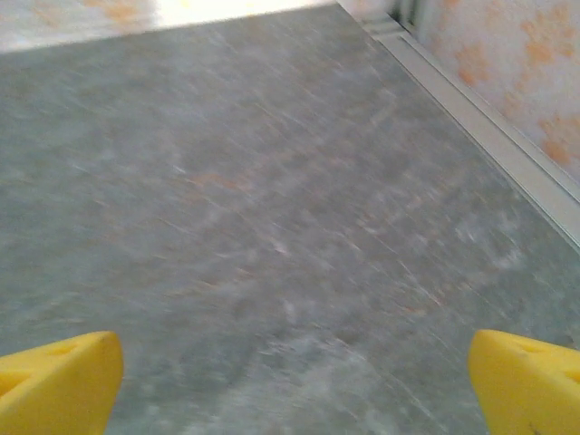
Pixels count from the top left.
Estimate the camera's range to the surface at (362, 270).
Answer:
Somewhere near 8.1in.
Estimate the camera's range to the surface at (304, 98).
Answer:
Somewhere near 12.4in.
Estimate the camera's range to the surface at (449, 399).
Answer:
Somewhere near 6.4in.
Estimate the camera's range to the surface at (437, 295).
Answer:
Somewhere near 7.6in.
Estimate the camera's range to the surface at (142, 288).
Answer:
Somewhere near 7.9in.
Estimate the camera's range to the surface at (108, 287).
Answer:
Somewhere near 7.9in.
